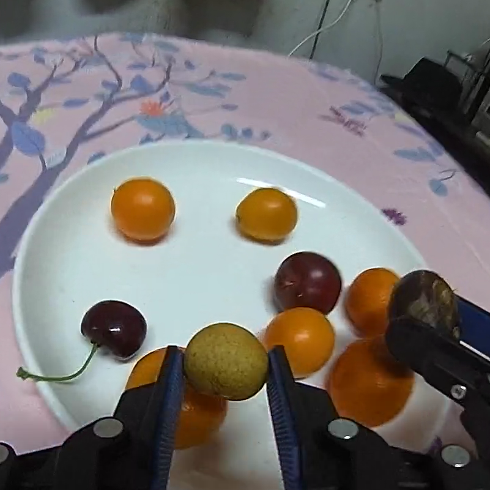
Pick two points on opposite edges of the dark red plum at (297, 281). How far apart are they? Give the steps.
Real span ≈ 3.8 cm
Opposite edges: (274, 279), (342, 285)
Span in the image = √((342 − 274)² + (285 − 279)²) = 68 px
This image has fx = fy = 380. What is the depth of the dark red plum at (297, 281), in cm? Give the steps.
Distance from the camera = focal length × real span ÷ span in the image = 380 × 3.8 ÷ 68 = 21.2 cm
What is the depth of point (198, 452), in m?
0.152
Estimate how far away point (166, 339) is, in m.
0.190
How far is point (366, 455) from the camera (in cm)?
6.8
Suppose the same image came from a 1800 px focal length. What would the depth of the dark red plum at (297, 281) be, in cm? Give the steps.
Distance from the camera = focal length × real span ÷ span in the image = 1800 × 3.8 ÷ 68 = 100.6 cm
